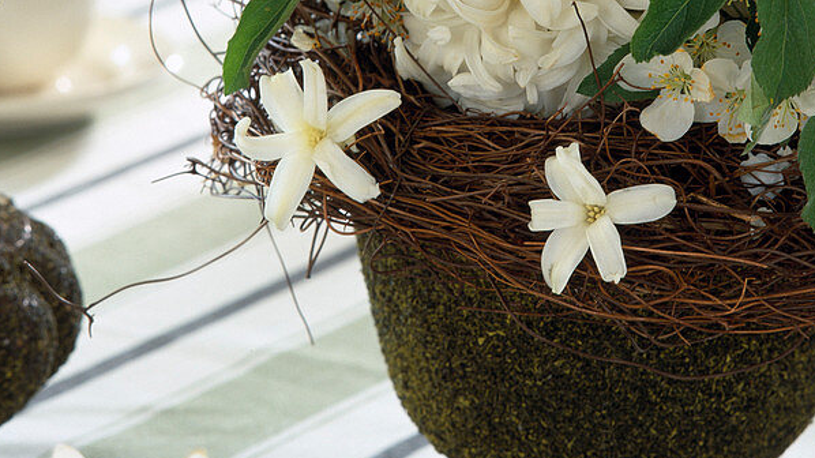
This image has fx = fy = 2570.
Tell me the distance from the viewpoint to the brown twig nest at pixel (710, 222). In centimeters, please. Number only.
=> 67.7
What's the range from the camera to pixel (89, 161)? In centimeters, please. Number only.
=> 107.9
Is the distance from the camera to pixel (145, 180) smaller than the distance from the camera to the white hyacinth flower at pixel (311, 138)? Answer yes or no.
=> No.
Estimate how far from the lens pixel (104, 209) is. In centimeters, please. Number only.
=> 103.8
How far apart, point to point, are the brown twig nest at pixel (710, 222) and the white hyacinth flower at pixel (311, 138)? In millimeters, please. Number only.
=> 108
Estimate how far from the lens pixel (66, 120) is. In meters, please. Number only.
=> 1.100
